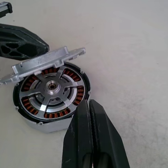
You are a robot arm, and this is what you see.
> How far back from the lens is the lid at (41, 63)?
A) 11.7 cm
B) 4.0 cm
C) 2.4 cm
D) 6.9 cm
A) 11.7 cm
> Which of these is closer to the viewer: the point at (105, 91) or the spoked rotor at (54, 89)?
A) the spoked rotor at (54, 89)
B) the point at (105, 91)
A) the spoked rotor at (54, 89)
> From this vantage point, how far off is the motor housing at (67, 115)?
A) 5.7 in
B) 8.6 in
A) 5.7 in
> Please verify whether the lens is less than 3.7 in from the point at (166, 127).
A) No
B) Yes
A) No
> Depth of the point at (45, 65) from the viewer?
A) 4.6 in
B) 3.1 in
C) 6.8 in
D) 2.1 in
A) 4.6 in
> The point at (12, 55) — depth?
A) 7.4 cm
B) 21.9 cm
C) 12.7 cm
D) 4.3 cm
C) 12.7 cm
